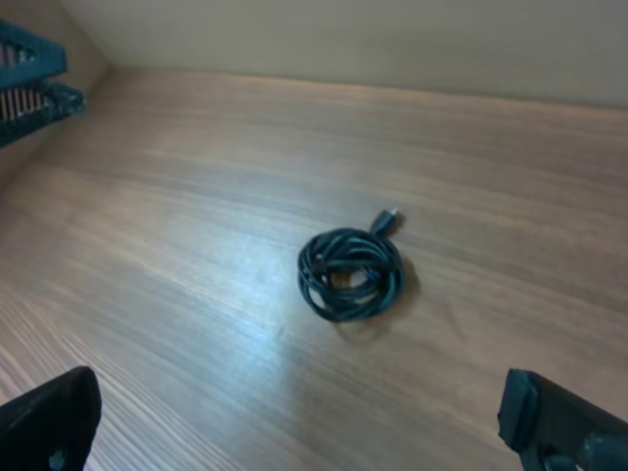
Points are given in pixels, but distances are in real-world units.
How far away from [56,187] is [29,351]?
0.322 meters

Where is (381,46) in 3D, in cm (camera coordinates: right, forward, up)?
(8.8, 55.5, 24.8)

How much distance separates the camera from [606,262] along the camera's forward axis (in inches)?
15.59

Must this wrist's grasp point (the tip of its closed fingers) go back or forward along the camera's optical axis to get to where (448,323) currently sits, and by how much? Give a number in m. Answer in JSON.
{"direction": "forward", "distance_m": 0.321}

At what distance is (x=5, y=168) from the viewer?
0.836 m

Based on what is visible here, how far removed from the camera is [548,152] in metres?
0.472

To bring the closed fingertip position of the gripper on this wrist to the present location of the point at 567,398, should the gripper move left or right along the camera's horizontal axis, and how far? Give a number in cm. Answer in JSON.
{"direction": "right", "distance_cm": 4.8}

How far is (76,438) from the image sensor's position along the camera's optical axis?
0.085 meters

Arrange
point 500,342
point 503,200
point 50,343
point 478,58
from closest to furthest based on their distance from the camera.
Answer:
1. point 500,342
2. point 503,200
3. point 478,58
4. point 50,343

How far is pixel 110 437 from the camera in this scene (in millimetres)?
477

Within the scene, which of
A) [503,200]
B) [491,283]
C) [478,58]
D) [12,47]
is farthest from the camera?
[478,58]

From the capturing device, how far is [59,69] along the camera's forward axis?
233mm

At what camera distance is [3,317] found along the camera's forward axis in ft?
2.113

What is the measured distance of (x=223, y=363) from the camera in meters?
0.478

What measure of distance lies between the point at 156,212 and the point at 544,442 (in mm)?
637

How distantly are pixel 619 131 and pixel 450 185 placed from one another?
18.2 cm

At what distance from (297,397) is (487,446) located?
0.585ft

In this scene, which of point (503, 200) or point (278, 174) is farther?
point (278, 174)

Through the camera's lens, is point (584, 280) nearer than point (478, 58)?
Yes

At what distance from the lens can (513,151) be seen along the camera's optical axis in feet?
1.601

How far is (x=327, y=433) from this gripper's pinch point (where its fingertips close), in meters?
0.344

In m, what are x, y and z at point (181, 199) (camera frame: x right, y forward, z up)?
(-0.201, 0.640, 0.055)

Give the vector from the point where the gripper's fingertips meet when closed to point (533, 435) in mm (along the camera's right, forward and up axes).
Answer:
(46, -9, -6)

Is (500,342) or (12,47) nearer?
(12,47)

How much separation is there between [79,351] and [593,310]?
1.957 feet

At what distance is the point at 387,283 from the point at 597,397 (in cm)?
19.7

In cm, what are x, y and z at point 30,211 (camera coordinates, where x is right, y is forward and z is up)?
(-52.2, 76.7, 4.5)
